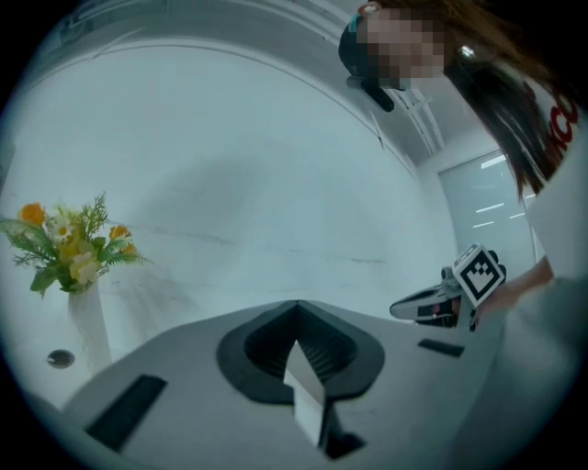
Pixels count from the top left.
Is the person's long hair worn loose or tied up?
Worn loose
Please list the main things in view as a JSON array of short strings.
["person with long hair", "dark headgear", "handheld device with a black-and-white square marker", "flowers", "white vase", "black and grey gripper parts", "white wall", "ceiling lights"]
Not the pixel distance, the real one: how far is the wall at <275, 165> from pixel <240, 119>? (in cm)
17.0 centimetres
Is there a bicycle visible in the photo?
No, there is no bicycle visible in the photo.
